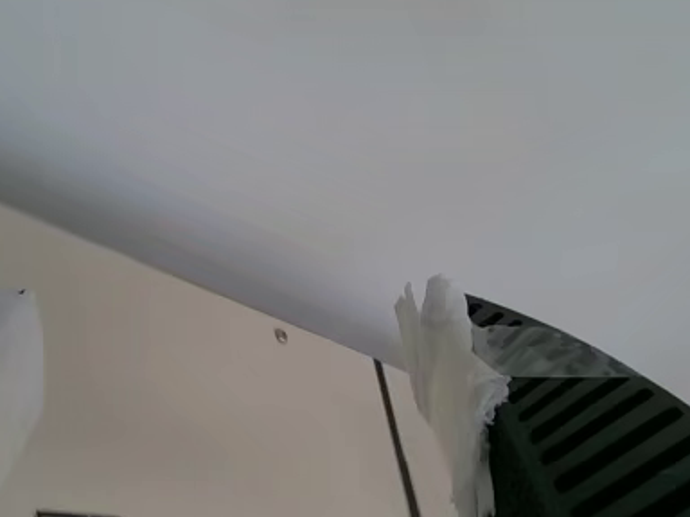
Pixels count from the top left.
Need to know if the spot at (42,508) is further from the camera than the spot at (475,122).
No
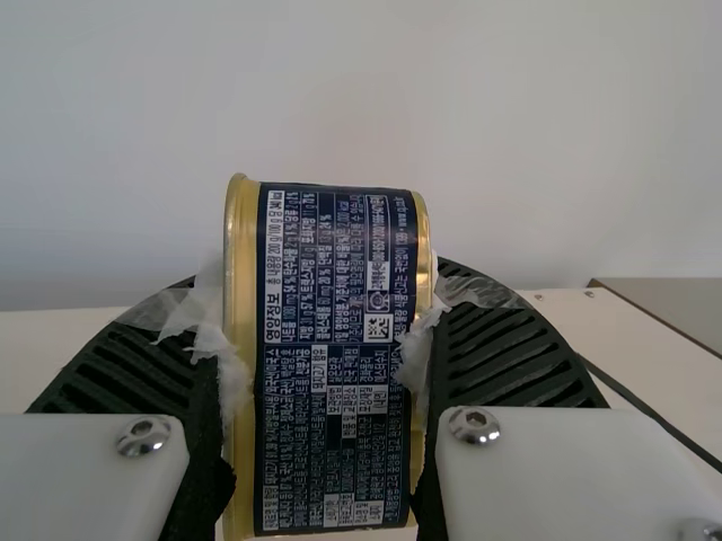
Need to know if the spot at (496,142) is further from the camera than the spot at (333,262).
Yes
